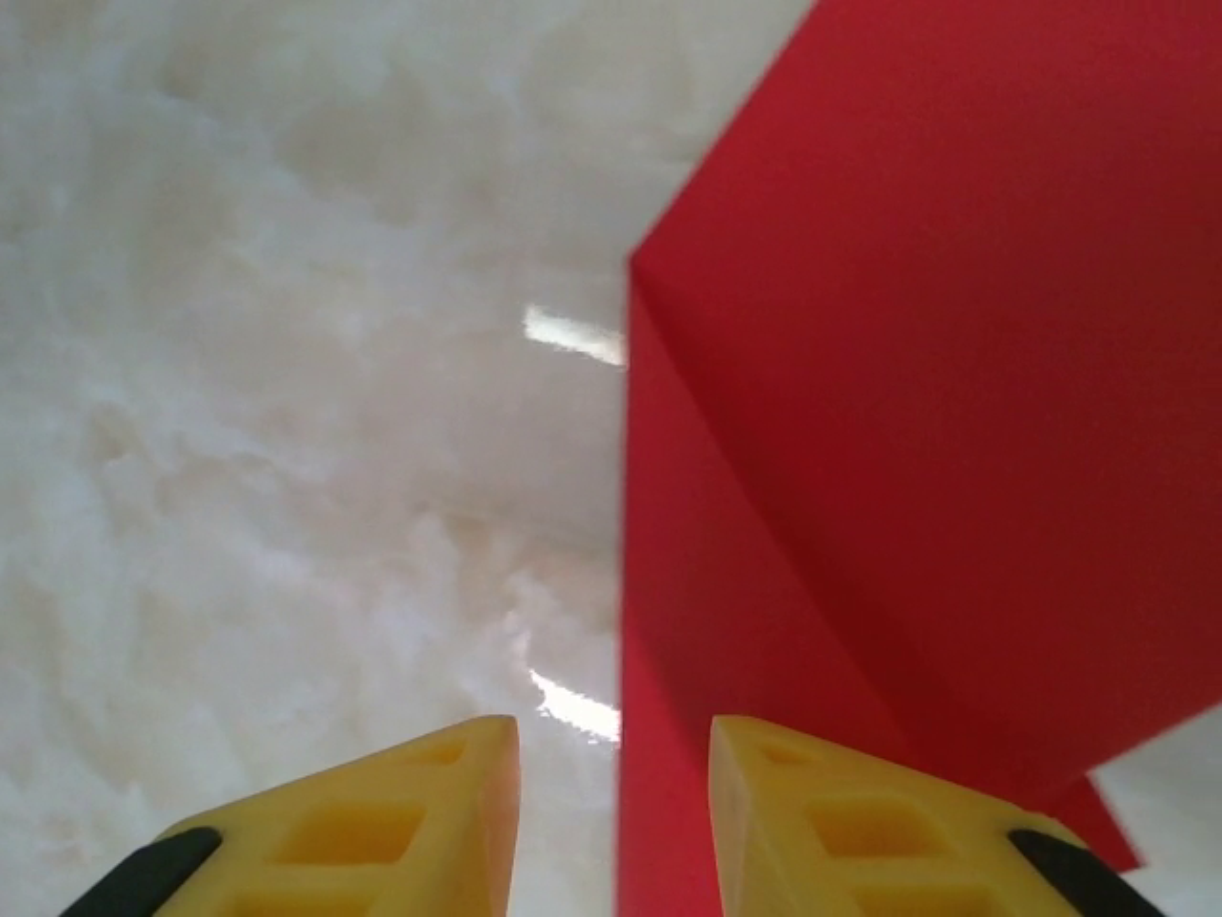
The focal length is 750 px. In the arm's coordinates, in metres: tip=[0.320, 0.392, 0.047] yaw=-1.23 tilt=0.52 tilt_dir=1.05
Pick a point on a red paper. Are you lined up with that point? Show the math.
Red paper: pixel (927, 381)
Going straight down, the gripper lands at: (681, 673)
Error right in the picture ≈ 0.036 m
Error up in the picture ≈ 0.047 m
Picture right, in the arm's axes = (cos(yaw), sin(yaw)) = (cos(-1.23), sin(-1.23)) = (0.334, -0.942)
Picture up, in the arm's axes = (-sin(yaw), cos(yaw)) = (0.942, 0.334)
Move = error right × picture right + error up × picture up = 0.036 × (0.334, -0.942) + 0.047 × (0.942, 0.334) = (0.056, -0.018) m
New position = tip + move = (0.320, 0.392) + (0.056, -0.018) = (0.376, 0.374) m
Distance to move = √(0.056² + (-0.018)²) = 0.059 m
Lined up (within 0.02 m)? 0.059 ≥ 0.02, so no
